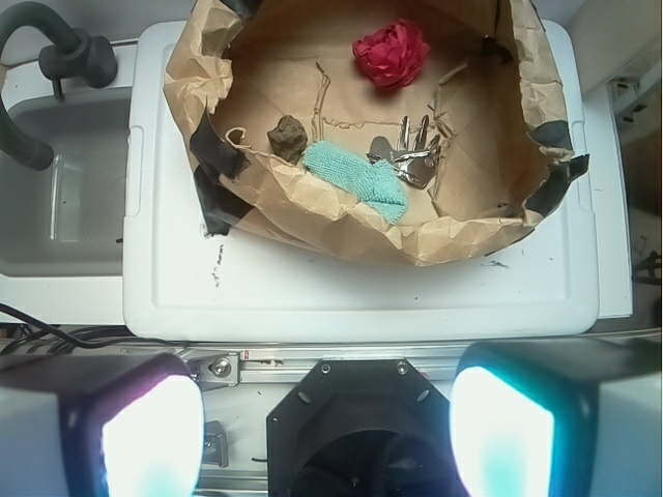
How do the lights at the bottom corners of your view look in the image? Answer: Very bright and overexposed
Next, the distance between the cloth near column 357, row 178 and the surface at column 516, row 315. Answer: 17.8cm
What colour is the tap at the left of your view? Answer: Dark grey
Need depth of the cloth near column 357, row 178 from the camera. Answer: 25.5cm
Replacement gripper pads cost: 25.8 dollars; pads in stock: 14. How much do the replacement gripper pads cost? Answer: The replacement gripper pads cost 25.8 dollars.
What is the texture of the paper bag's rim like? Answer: The rim of the paper bag is creased and crumpled.
